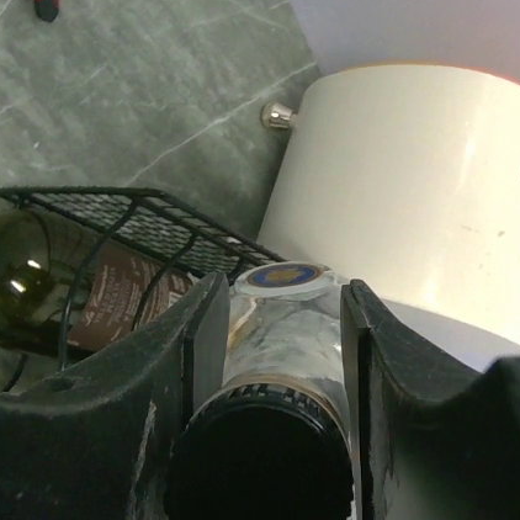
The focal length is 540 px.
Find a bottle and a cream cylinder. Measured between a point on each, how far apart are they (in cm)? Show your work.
Bottle: at (3, 260), depth ≈ 25.1 cm
Cream cylinder: at (423, 199), depth ≈ 34.1 cm
Difference across the image ≈ 22.0 cm
Depth difference = 34.1 − 25.1 = 9.0 cm
Straight-line distance = √(difference across the image² + depth difference²) = √(22.0² + 9.0²) = 23.8 cm
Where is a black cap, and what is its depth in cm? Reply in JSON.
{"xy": [260, 467], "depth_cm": 8.3}
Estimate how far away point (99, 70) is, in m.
0.36
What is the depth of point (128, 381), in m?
0.07
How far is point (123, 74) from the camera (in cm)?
37.1
